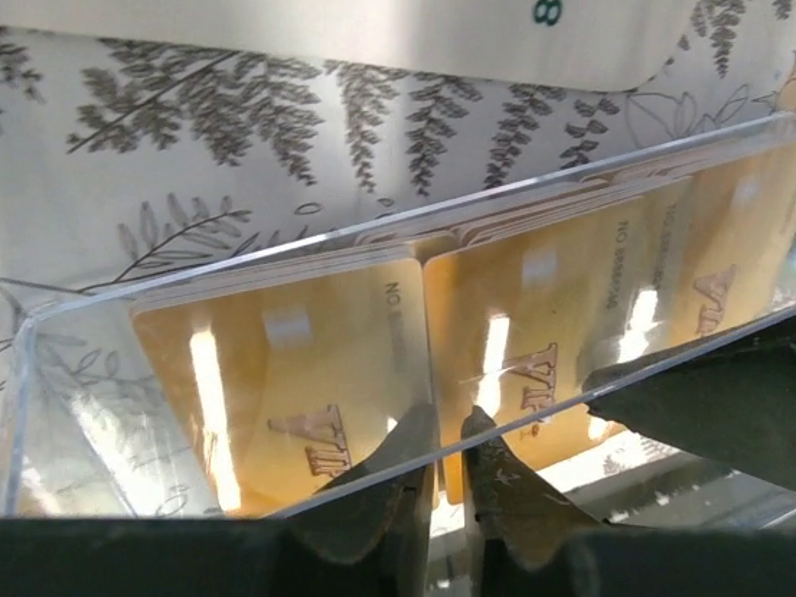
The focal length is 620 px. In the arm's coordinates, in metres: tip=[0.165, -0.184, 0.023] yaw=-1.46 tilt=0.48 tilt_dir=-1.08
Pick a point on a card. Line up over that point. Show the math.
Card: at (290, 362)
Where the gripper would land: (411, 366)
Gap right in the picture ≈ -0.031 m
Gap up in the picture ≈ 0.027 m
Picture right, in the arm's axes = (cos(yaw), sin(yaw)) = (cos(-1.46), sin(-1.46)) = (0.111, -0.994)
Picture up, in the arm's axes = (-sin(yaw), cos(yaw)) = (0.994, 0.111)
Move = gap right × picture right + gap up × picture up = -0.031 × (0.111, -0.994) + 0.027 × (0.994, 0.111) = (0.023, 0.034) m
Target = tip + move = (0.165, -0.184) + (0.023, 0.034) = (0.188, -0.150) m
Length of the move = √(0.023² + 0.034²) = 0.041 m
Already lined up (within 0.02 m)? 0.041 ≥ 0.02, so no
